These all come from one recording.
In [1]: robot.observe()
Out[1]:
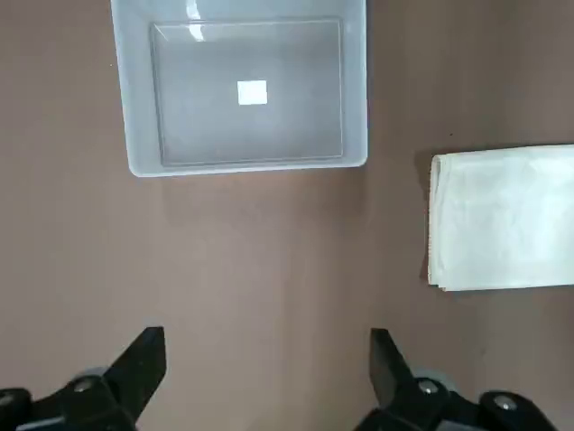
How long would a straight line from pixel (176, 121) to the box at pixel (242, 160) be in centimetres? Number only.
12.2
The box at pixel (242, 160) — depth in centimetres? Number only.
57.3
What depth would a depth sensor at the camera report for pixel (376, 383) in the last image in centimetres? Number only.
12.5
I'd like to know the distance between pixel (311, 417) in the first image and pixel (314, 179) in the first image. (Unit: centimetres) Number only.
43.4
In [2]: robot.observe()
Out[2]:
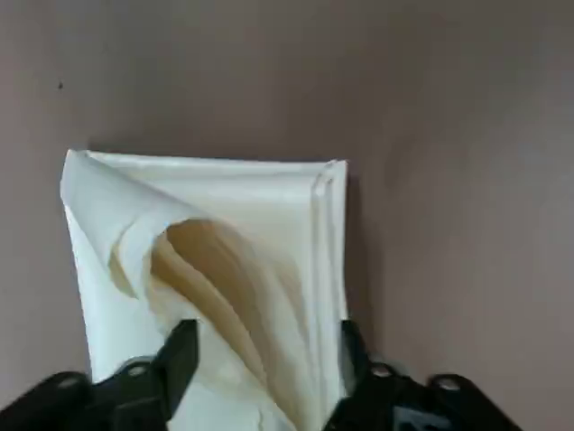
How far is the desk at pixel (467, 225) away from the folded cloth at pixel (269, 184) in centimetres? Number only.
13.3
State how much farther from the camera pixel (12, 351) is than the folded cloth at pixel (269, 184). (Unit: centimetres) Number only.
6.3
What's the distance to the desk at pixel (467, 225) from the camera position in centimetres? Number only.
22.9
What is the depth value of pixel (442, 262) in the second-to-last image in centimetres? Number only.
59.1
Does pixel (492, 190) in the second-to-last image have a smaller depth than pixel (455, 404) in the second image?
no
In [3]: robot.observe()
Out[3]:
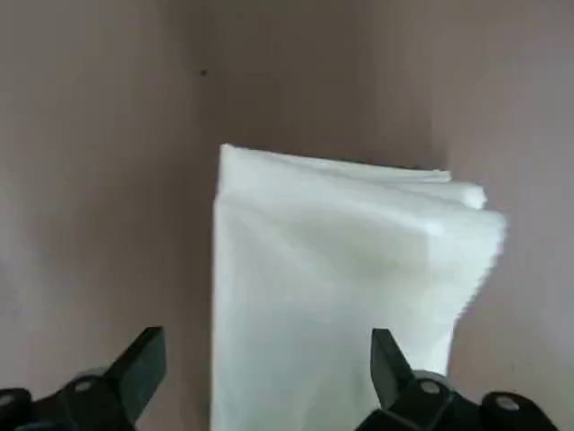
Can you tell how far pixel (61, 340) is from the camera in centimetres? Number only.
22.0
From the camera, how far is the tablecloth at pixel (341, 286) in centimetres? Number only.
25.3
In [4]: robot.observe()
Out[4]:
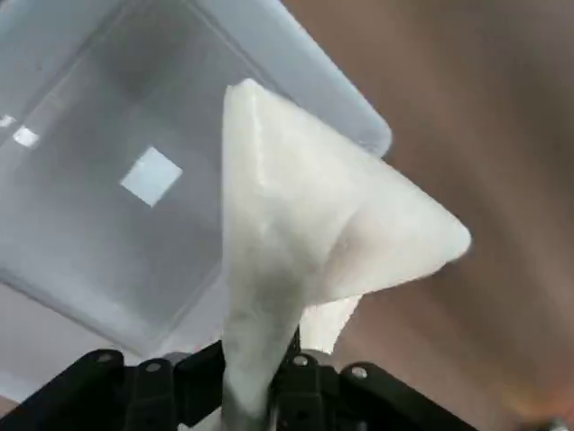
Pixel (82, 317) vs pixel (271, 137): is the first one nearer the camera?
no
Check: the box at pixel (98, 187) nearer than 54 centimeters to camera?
yes
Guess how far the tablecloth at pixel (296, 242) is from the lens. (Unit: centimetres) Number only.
14.6
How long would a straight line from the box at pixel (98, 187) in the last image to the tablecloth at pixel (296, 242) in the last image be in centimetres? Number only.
24.8
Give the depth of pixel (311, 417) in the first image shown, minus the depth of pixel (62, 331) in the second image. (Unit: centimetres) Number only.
36.2
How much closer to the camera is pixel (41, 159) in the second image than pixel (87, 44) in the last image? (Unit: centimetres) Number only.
4.6
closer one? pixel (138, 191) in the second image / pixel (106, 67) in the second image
pixel (138, 191) in the second image
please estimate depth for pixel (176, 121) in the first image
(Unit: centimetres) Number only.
56.2
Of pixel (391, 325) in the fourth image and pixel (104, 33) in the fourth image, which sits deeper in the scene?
pixel (391, 325) in the fourth image
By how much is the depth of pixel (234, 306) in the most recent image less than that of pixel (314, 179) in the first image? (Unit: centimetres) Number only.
44.5
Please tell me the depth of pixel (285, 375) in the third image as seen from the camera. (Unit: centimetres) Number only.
26.2
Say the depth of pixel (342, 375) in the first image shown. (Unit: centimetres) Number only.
62.5
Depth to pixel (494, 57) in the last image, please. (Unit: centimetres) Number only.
40.8
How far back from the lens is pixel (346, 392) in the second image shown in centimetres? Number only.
11.9
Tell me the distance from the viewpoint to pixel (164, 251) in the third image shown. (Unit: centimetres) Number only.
23.1
